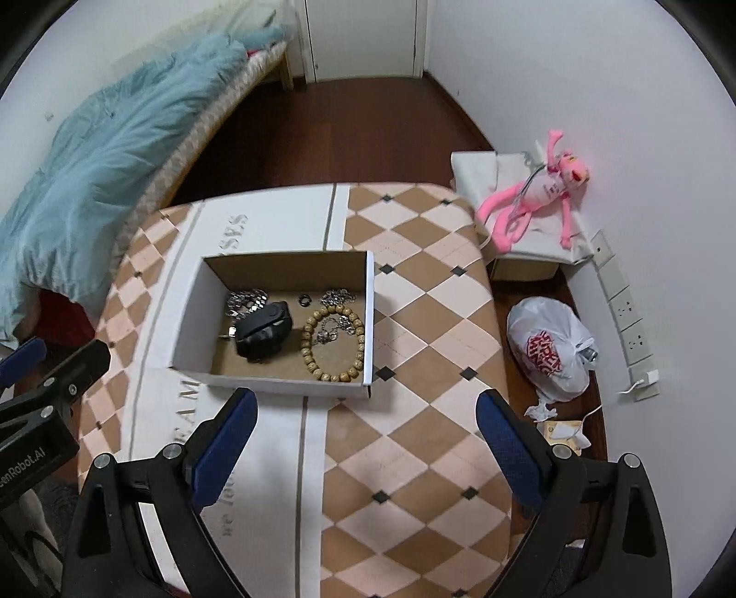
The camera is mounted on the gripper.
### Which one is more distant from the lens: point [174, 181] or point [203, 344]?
Point [174, 181].

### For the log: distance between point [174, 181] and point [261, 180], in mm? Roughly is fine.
619 mm.

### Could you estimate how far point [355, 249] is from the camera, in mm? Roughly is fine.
339 mm.

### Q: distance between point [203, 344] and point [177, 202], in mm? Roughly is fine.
1239 mm.

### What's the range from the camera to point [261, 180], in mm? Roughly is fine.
1096 mm.

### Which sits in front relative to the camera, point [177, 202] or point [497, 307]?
Point [497, 307].

